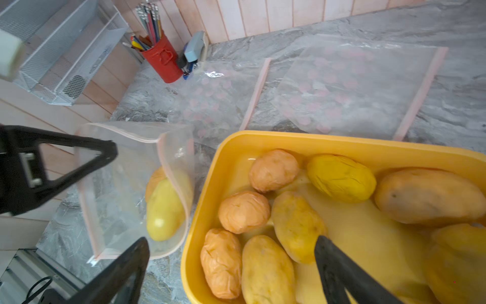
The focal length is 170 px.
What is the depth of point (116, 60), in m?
0.685
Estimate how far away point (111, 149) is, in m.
0.188
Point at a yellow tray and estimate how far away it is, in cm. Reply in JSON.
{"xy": [383, 244], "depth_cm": 23.1}
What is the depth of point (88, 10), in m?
0.540
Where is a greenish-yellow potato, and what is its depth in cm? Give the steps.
Pixel: (267, 277)
Opposite edges: (242, 269), (293, 269)
Size in the image = 293 − 242 = 51 px
True size ≈ 6.7 cm
Depth = focal length × true size ÷ size in the image = 170 × 6.7 ÷ 51 = 22.3 cm
